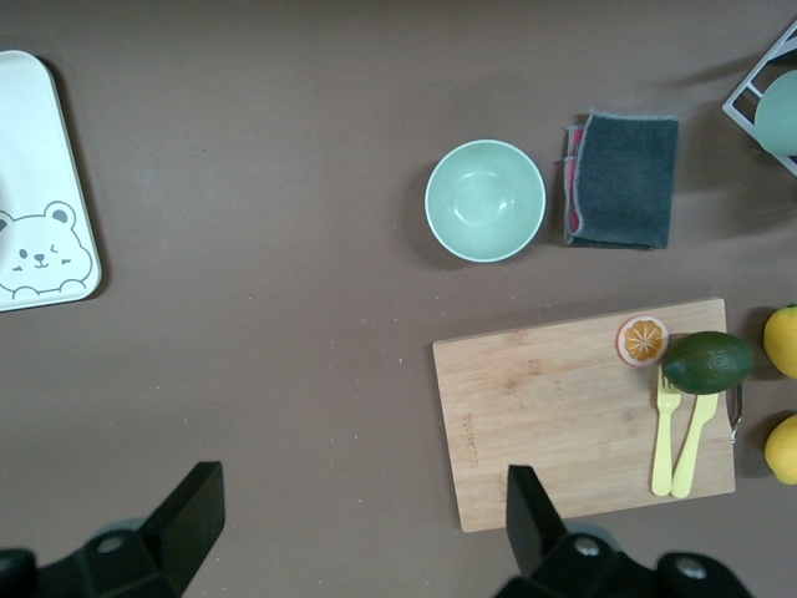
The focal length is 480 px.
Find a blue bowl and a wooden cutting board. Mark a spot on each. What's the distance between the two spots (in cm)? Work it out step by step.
Blue bowl: pixel (486, 189), depth ≈ 51.5 cm
Wooden cutting board: pixel (543, 398), depth ≈ 54.9 cm
Offset in the image plane ≈ 24.0 cm
Depth offset = 54.9 - 51.5 = 3.4 cm
Straight-line distance = sqrt(offset in the image plane^2 + depth offset^2) = sqrt(24.0^2 + 3.4^2) = 24.2 cm
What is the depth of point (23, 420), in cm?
57.9
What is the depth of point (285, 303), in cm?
55.2
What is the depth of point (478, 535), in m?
0.593
